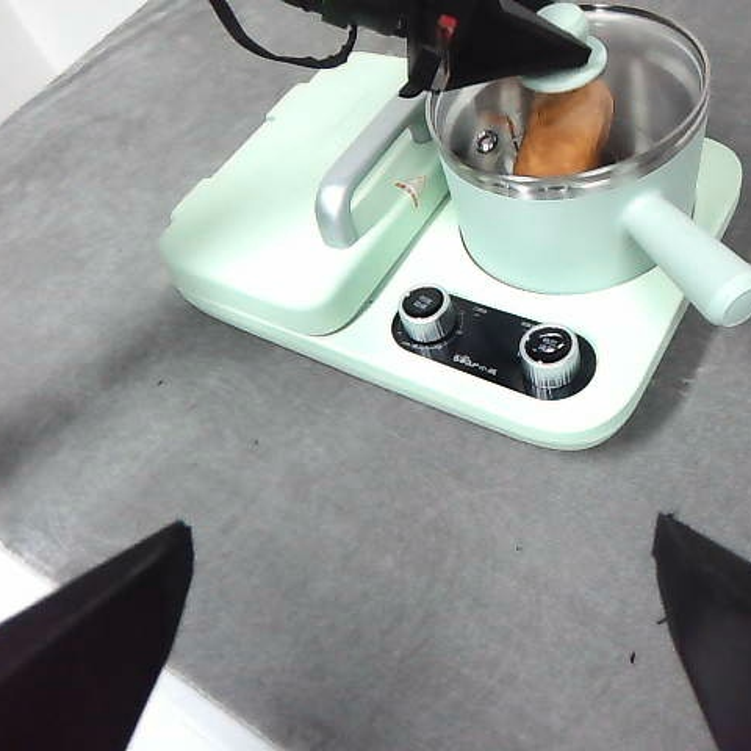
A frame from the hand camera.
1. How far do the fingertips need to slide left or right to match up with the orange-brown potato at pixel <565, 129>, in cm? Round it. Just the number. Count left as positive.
-8
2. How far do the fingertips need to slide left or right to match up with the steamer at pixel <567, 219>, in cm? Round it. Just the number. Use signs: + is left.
-8
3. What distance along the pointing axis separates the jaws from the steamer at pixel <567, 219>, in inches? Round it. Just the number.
11
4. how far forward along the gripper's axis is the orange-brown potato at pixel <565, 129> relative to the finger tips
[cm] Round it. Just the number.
32
